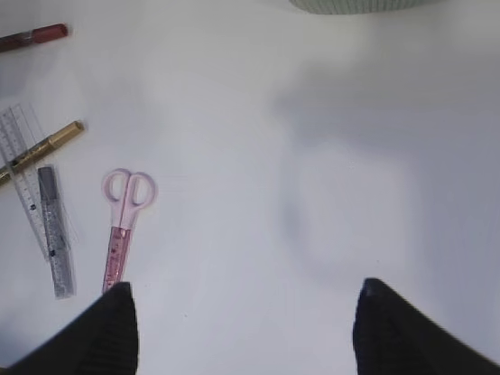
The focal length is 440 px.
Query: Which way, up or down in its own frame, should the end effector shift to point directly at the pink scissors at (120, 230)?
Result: You'd move down.
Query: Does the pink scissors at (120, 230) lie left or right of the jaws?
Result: Left, that's it.
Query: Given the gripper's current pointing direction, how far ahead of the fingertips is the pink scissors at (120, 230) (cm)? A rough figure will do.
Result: Roughly 28 centimeters ahead of the tips.
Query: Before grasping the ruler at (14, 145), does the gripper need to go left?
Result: Yes
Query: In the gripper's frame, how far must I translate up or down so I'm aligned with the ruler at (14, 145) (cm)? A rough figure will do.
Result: Move 7 centimeters down.
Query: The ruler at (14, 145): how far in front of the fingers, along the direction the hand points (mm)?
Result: Around 350 millimeters to go.
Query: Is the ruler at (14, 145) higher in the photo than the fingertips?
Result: Yes.
